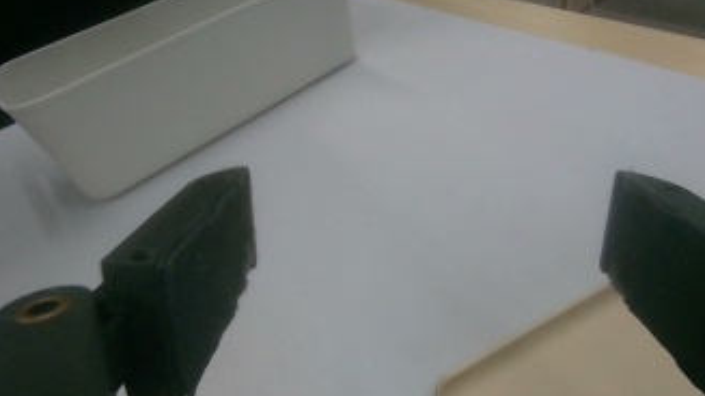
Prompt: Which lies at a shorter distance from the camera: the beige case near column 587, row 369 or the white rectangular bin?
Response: the beige case

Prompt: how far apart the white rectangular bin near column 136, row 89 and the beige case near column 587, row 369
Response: 32.4 centimeters

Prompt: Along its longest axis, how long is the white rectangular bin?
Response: 25.8 centimeters

